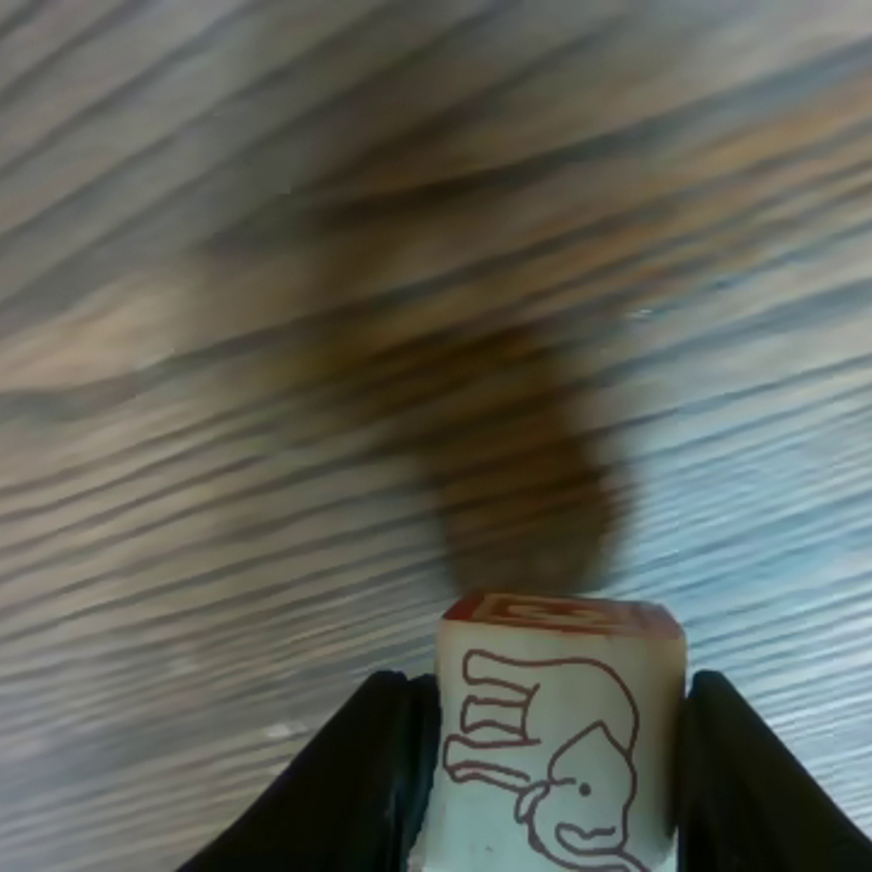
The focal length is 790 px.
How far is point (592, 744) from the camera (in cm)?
9.0
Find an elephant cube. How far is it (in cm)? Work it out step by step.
Pixel: (558, 667)
Edges: (441, 730), (671, 746)
Apparent size = √((671 − 441)² + (746 − 730)²) = 231 px
Real size ≈ 2.6 cm
Distance from the camera = focal length × real size ÷ apparent size = 790 × 2.6 ÷ 231 = 8.9 cm
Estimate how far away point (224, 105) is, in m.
0.102
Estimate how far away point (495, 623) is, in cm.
9.1
